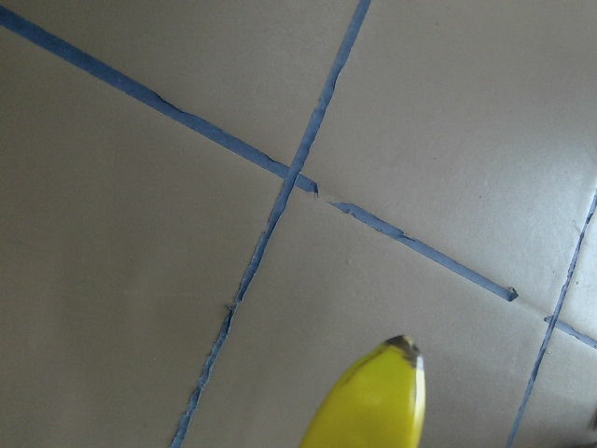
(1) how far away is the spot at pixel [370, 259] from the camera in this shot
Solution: 0.381 m.
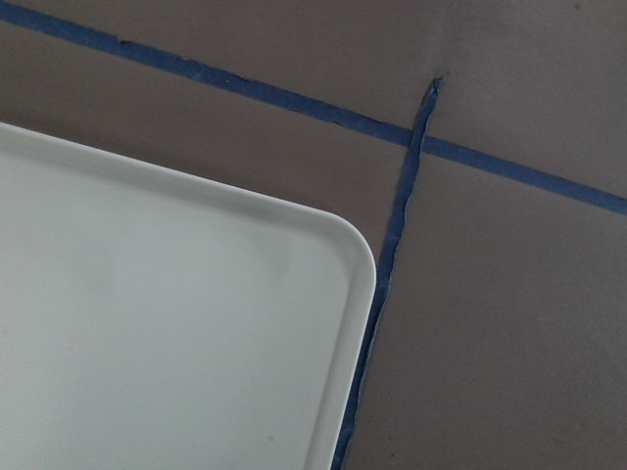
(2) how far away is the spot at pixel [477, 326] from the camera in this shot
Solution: 0.264 m.
